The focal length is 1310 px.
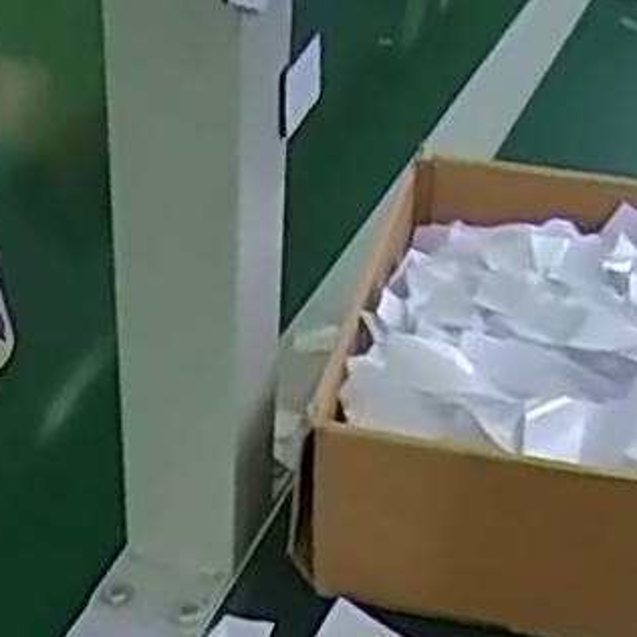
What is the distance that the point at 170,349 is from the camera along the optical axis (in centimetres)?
40.6

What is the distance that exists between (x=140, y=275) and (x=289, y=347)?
0.609 ft

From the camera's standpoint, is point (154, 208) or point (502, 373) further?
point (502, 373)

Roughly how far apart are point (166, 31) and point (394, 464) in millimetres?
148

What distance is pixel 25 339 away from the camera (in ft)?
1.819

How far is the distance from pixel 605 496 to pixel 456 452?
4.7 centimetres

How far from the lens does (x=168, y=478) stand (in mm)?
432

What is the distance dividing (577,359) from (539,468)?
0.190ft

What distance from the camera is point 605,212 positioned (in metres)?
0.566

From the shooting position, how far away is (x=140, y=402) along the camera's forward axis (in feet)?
1.373

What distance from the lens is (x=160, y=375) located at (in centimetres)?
41.2

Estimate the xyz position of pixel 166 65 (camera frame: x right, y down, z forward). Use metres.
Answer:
(-0.040, -0.066, 0.350)

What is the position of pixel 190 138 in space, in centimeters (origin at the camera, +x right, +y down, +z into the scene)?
(-3.5, -4.9, 36.3)

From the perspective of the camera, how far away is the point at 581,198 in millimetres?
565

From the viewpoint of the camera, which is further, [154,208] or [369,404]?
[369,404]

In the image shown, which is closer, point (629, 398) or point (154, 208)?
point (154, 208)

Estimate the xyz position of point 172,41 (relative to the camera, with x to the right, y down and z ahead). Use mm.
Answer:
(-38, -71, 345)

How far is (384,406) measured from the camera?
0.424 meters

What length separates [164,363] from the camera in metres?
0.409

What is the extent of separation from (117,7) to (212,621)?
19.5 cm

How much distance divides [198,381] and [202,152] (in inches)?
3.13
